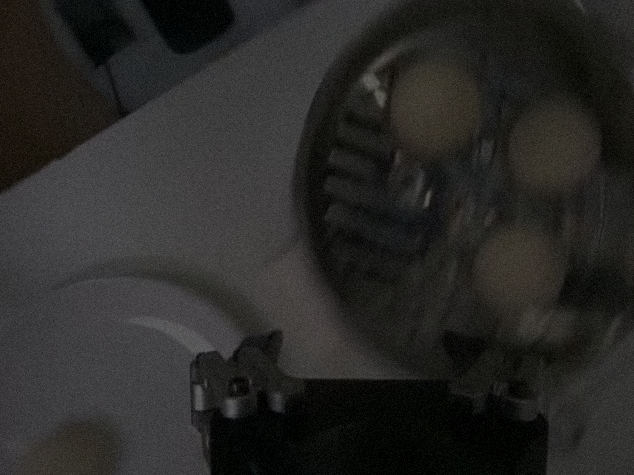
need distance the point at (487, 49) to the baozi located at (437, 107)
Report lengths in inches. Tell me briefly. Looks like 2.8 in.
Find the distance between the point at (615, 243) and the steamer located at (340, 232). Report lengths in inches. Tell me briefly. approx 8.5 in
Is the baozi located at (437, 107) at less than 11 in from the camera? no
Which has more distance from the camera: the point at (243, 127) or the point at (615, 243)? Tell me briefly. The point at (243, 127) is further.
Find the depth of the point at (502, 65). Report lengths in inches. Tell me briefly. I'd say 14.0 in.
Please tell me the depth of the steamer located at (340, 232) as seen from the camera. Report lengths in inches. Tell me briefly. 13.8 in.
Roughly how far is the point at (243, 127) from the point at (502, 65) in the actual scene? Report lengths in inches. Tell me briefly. Somewhere around 10.9 in.
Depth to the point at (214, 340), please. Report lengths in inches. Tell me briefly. About 18.3 in from the camera.
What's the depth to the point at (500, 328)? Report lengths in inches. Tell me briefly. Roughly 13.1 in from the viewpoint.
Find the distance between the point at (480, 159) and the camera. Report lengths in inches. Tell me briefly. The camera is 14.2 in from the point at (480, 159).
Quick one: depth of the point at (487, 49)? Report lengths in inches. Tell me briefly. Around 13.8 in.
